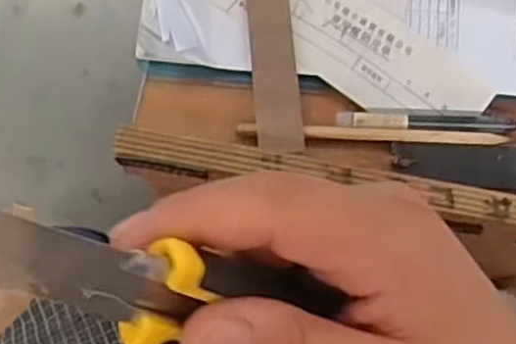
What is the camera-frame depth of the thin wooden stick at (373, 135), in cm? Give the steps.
Edges: (236, 128), (510, 140)
True span across the view ≈ 16.9 cm
Apparent span = √((510 - 236)² + (140 - 128)²) = 274 px
Focal length ≈ 710 px
Depth = focal length · true span / apparent span = 710 · 16.9 / 274 = 43.8 cm
